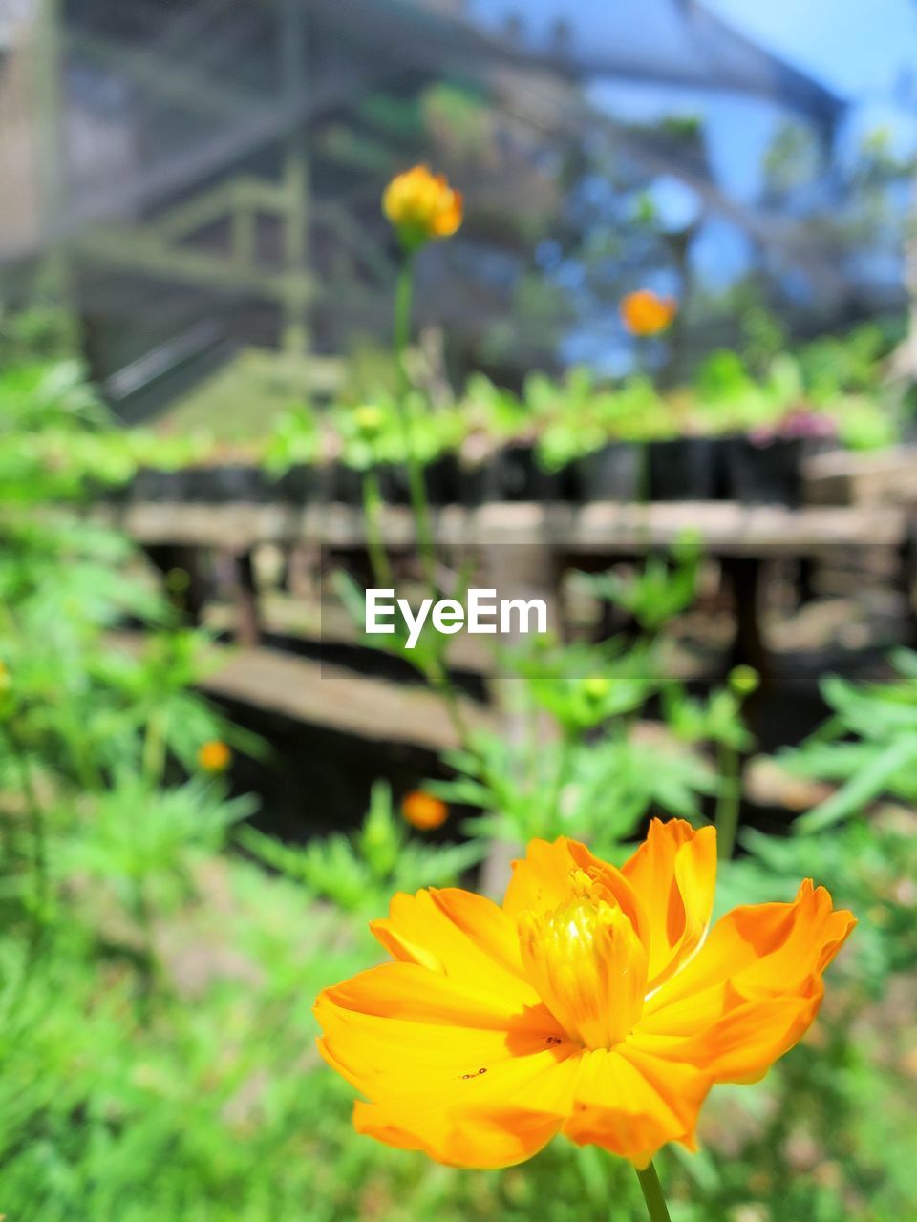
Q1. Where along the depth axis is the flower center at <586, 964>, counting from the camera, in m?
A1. 0.110 meters

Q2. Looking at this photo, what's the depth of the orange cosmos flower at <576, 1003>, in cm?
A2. 11.2 centimeters

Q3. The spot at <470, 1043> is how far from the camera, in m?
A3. 0.115 meters

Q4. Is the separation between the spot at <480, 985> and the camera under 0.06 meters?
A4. no

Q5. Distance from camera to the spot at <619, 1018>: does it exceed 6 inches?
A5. no

